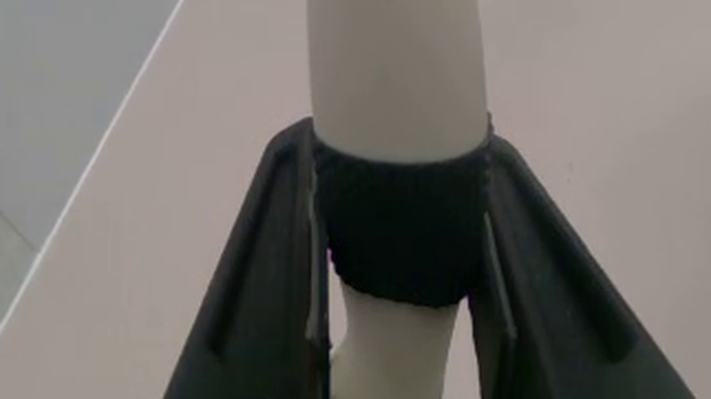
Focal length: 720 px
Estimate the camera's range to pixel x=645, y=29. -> About 0.587 m
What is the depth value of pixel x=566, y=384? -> About 0.068 m
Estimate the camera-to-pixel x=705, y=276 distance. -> About 0.422 m
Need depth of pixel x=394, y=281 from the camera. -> About 0.096 m
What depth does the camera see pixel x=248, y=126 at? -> About 0.650 m
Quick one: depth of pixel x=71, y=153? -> About 0.628 m
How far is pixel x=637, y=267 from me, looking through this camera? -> About 0.439 m
